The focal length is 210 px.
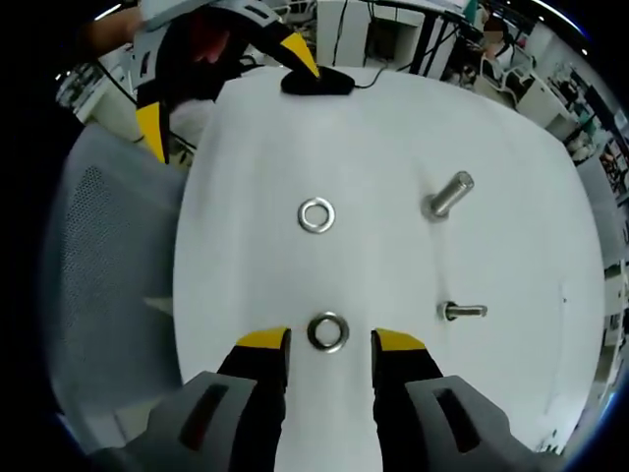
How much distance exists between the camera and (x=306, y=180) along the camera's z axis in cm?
21.3

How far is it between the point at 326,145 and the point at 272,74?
22.4cm

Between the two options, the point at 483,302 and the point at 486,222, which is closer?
the point at 483,302

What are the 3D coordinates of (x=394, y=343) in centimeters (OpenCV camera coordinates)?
(3.3, 4.7, 8.4)

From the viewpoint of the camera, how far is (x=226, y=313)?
0.173m

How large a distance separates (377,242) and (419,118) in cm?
21.3

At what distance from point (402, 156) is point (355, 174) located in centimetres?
6.9

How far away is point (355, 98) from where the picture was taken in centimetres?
25.7

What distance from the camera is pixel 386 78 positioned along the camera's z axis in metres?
0.282

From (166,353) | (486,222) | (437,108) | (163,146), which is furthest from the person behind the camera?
(437,108)

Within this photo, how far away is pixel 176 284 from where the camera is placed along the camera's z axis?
18.0 centimetres

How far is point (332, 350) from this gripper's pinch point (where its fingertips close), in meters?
0.051

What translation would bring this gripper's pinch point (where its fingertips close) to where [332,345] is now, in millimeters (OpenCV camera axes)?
(5, 29, 40)

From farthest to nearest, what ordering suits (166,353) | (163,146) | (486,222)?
(486,222), (166,353), (163,146)

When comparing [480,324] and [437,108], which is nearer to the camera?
[480,324]

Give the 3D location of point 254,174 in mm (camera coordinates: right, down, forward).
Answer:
(-76, -74, 216)

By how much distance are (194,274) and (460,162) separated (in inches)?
13.93

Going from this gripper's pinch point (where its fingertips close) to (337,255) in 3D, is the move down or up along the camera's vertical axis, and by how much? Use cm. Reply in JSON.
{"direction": "up", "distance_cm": 4.9}

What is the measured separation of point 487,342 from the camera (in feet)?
0.515

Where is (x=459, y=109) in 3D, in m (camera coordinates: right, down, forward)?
(0.254, -0.243, 0.265)

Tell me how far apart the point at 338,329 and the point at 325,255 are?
68 millimetres

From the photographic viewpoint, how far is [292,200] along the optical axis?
0.676 feet

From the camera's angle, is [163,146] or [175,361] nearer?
[163,146]

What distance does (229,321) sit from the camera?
0.171 metres

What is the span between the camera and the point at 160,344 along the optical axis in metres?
0.156

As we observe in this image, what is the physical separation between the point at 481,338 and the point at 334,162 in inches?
10.17

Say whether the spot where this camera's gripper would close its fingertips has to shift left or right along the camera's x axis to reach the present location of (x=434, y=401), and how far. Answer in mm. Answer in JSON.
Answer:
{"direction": "right", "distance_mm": 30}
